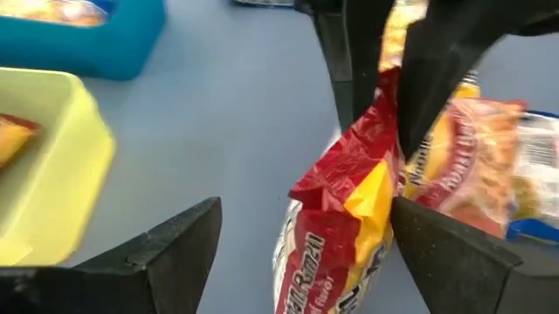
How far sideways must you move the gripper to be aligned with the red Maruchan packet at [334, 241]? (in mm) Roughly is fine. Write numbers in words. Right: six millimetres.
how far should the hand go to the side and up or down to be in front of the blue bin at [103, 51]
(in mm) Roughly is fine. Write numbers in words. Left: one hundred sixty-one millimetres, up: sixty millimetres.
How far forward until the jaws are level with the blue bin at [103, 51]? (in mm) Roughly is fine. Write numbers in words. One hundred fifty-six millimetres.
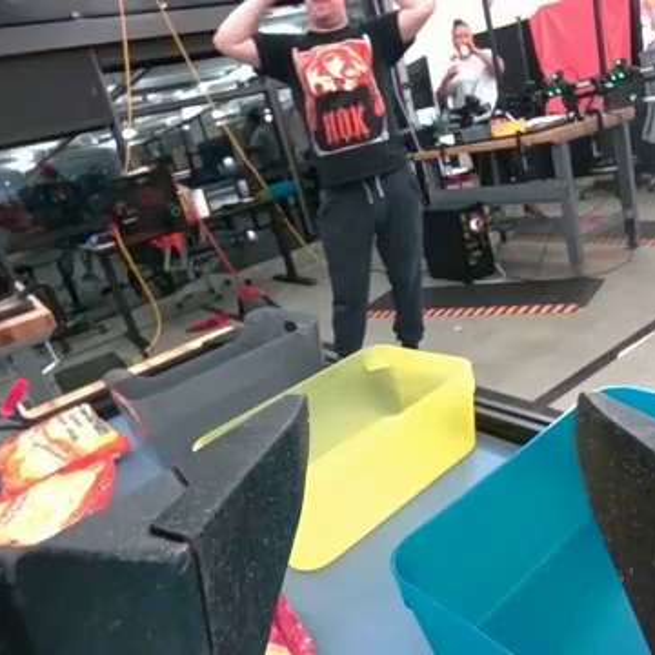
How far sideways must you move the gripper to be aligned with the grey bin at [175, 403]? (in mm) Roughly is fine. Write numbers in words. Left: two hundred five millimetres.
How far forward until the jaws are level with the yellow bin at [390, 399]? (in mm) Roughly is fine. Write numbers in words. Three hundred sixty-eight millimetres.
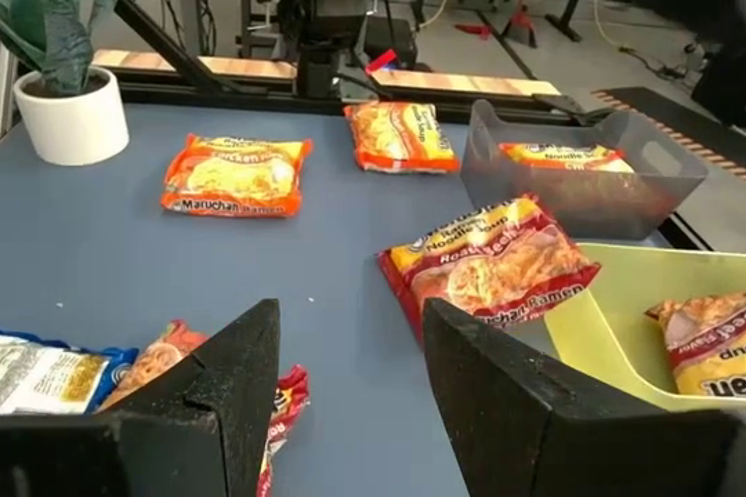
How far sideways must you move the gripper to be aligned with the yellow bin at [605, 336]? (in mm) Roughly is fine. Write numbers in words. Right: one hundred fifty-nine millimetres.
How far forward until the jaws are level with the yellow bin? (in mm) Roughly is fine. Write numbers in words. One hundred thirty-eight millimetres.
